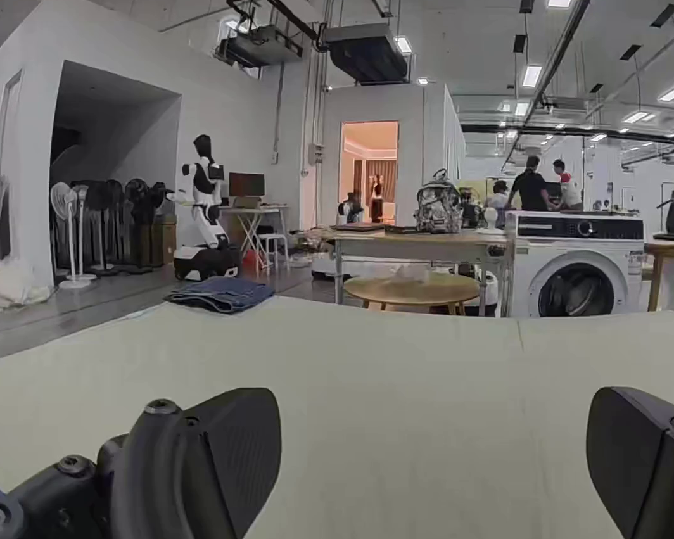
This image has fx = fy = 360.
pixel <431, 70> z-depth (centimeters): 822.3
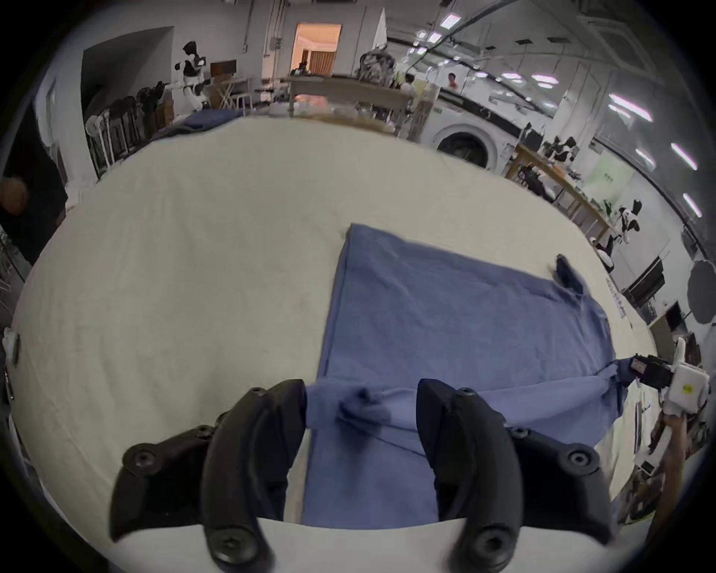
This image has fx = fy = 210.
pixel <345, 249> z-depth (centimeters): 23.4
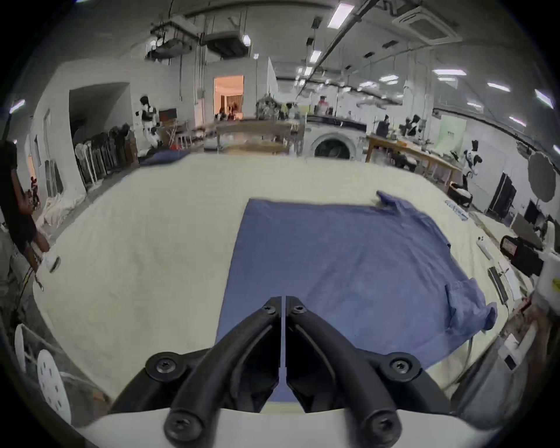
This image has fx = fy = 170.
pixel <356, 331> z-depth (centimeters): 20.5
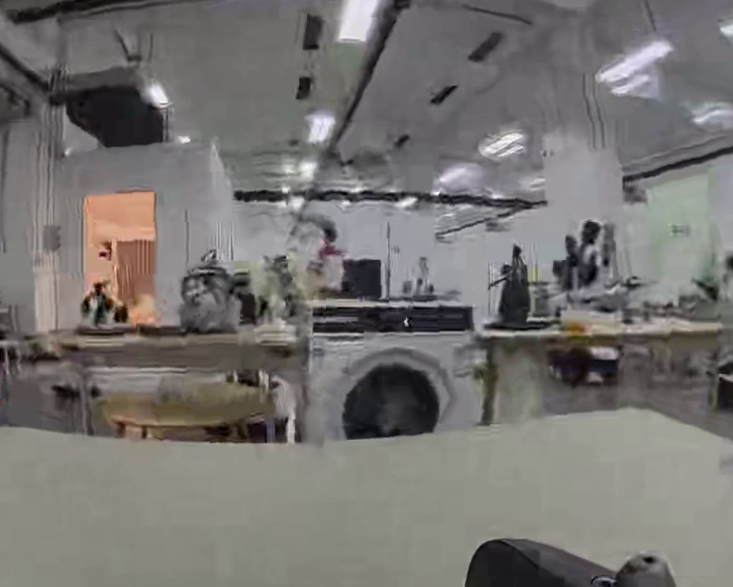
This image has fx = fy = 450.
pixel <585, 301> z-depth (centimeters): 436.7
